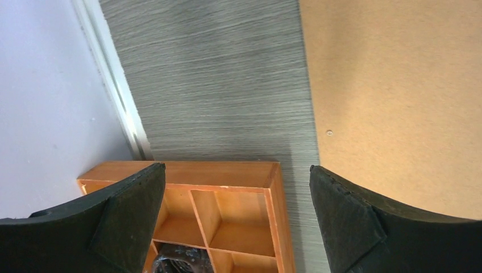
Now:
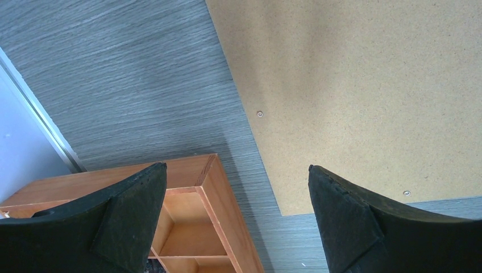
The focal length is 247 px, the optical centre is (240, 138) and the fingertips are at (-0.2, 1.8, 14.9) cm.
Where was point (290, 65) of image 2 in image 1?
[367, 94]
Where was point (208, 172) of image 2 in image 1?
[274, 177]
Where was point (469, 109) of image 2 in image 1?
out of view
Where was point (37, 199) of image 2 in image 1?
[112, 177]
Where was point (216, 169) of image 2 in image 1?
[278, 176]
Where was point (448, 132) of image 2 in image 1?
out of view
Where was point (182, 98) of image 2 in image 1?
[260, 108]
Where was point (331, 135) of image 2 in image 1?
[393, 161]
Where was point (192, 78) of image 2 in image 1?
[273, 93]
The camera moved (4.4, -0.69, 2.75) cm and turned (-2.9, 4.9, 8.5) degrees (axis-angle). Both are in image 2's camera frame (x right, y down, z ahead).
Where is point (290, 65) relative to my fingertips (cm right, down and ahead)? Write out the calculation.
Match in image 1: (367, 94)
Lens distortion: small
With the camera's turn undone = (367, 94) rotated by (2.9, -4.9, -8.5) degrees = (334, 67)
Parallax in x = 334 - 290 = 44 px
Pixels from centre = 334 - 240 = 94 px
Depth = (focal length · move right - pixels from centre · move ahead) / parallax = (247 · 4.4 - 94 · 2.75) / 44 = (1086.8 - 258.5) / 44 = 828.3 / 44 = 18.8 cm
Right of the camera = (x - centre x) · depth / focal length = (290 - 240) · 18.8 / 247 = 3.8 cm
Down from the camera = (y - centre y) · depth / focal length = (65 - 138) · 18.8 / 247 = -5.6 cm
Offset = (right, down, depth) - fingertips = (3.8, -5.6, 18.8) - (-0.2, 1.8, 14.9) = (4.0, -7.4, 3.9) cm
Between the fingers? no
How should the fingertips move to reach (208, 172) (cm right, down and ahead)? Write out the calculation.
Match in image 1: (274, 177)
Lens distortion: small
With the camera's turn undone = (274, 177) rotated by (2.9, -4.9, -8.5) degrees = (257, 160)
Parallax in x = 257 - 208 = 49 px
Pixels from centre = 257 - 240 = 17 px
Depth = (focal length · move right - pixels from centre · move ahead) / parallax = (247 · 4.4 - 17 · 2.75) / 49 = (1086.8 - 46.75) / 49 = 1040.05 / 49 = 21.2 cm
Right of the camera = (x - centre x) · depth / focal length = (208 - 240) · 21.2 / 247 = -2.7 cm
Down from the camera = (y - centre y) · depth / focal length = (172 - 138) · 21.2 / 247 = 2.9 cm
Offset = (right, down, depth) - fingertips = (-2.7, 2.9, 21.2) - (-0.2, 1.8, 14.9) = (-2.5, 1.1, 6.3) cm
Between the fingers? no
